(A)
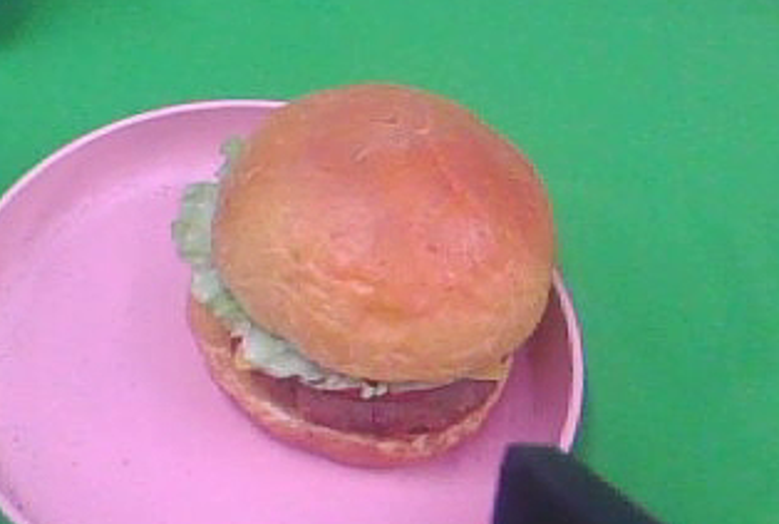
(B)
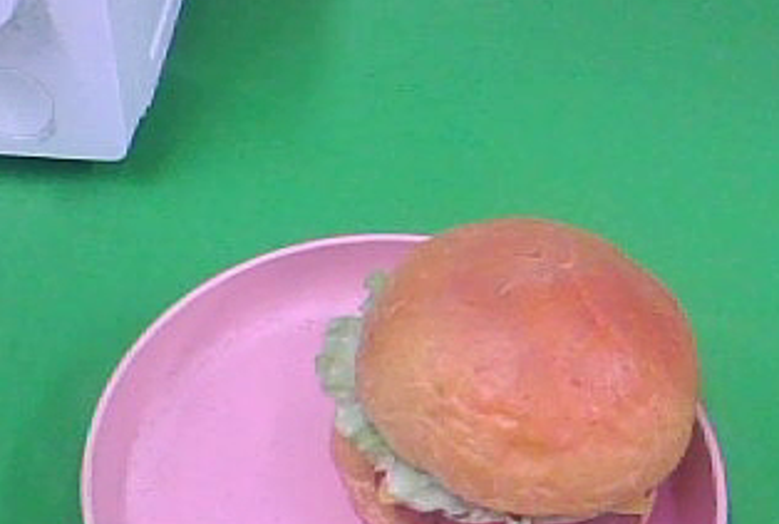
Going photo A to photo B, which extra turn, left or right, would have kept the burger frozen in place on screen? right
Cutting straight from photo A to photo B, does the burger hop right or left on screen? right
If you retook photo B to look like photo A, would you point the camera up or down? down
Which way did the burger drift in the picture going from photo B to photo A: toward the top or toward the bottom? toward the top
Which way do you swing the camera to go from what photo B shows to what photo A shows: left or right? right
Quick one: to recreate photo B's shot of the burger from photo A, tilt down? no
